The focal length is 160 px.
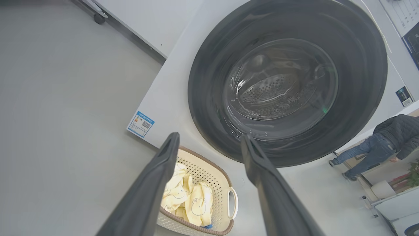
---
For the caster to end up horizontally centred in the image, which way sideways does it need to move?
right
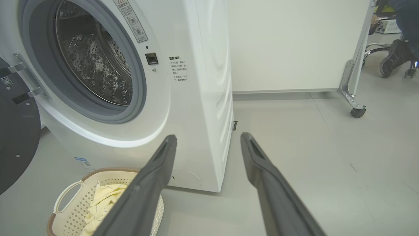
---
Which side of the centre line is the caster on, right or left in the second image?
right
